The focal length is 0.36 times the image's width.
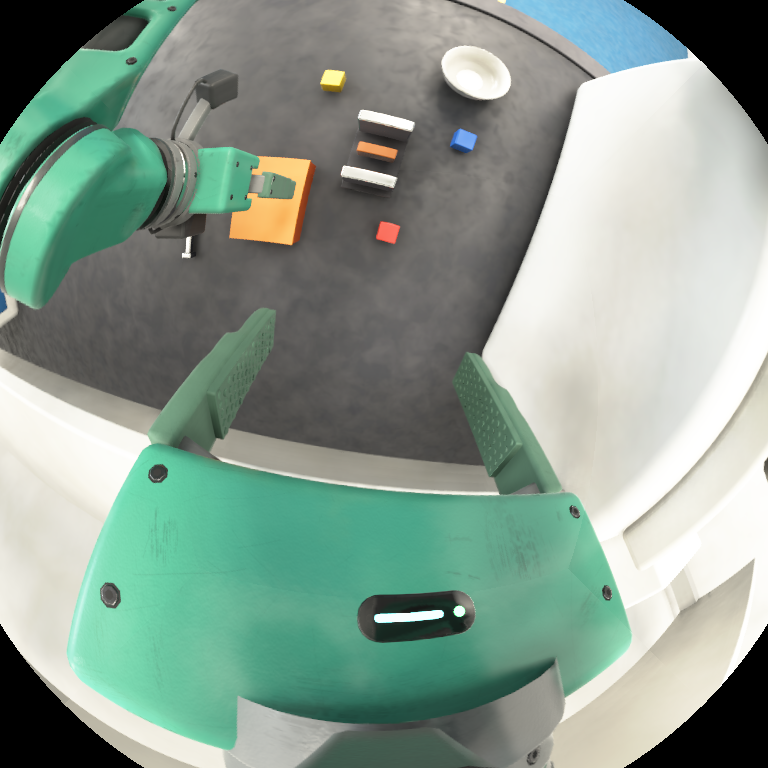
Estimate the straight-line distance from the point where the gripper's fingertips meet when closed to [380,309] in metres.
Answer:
0.353

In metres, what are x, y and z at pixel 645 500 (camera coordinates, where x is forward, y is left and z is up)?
(0.157, -0.250, -0.111)

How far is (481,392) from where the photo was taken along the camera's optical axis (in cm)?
12.6

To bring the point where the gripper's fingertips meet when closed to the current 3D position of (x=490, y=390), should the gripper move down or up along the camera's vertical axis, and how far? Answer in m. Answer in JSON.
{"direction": "down", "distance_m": 0.022}

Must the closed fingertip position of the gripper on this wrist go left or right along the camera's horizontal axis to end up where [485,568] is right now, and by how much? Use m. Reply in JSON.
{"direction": "right", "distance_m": 0.025}

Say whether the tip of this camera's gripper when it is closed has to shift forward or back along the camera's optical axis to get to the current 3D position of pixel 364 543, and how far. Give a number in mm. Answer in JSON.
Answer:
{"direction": "back", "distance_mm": 106}

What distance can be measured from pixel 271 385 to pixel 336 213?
37.6 centimetres

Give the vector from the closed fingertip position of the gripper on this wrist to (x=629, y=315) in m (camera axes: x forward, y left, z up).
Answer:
(0.055, -0.267, 0.053)

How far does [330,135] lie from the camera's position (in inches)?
11.49

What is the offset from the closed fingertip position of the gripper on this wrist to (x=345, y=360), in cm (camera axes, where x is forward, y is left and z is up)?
(39.3, 6.9, 2.7)

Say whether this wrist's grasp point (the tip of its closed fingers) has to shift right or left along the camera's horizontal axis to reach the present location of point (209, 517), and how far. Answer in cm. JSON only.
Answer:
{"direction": "left", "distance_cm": 2.1}

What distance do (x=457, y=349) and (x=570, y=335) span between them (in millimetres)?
261

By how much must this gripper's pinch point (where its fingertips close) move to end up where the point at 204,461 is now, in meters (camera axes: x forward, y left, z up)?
(-0.103, 0.026, -0.034)

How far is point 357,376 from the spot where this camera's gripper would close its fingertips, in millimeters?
419

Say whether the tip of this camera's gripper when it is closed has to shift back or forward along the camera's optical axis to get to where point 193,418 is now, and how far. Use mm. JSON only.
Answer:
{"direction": "back", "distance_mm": 80}

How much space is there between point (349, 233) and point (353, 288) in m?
0.097

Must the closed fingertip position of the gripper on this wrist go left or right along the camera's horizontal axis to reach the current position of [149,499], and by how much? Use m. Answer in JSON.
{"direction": "left", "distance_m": 0.033}

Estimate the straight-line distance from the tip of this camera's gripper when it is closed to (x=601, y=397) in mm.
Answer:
261

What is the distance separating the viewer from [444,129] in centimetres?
29.0

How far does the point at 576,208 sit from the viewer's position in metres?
0.269
